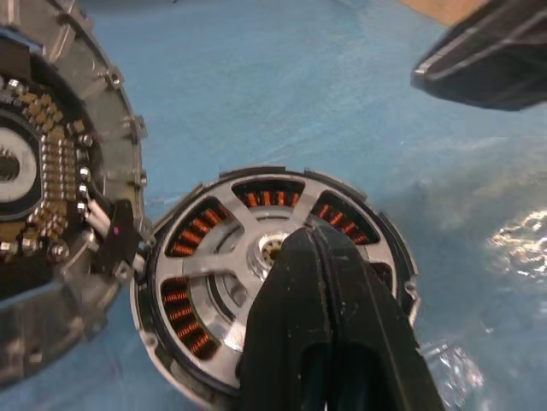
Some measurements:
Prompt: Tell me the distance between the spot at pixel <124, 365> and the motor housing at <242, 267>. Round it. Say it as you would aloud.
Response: six centimetres

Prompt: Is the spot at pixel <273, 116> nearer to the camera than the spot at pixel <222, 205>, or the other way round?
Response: the spot at pixel <222, 205>

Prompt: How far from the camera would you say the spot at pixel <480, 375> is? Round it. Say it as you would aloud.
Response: twelve centimetres

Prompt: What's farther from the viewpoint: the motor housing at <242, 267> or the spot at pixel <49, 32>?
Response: the motor housing at <242, 267>

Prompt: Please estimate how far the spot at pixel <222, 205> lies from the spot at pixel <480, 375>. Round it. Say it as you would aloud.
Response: eleven centimetres

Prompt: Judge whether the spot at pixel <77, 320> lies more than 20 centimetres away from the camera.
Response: no

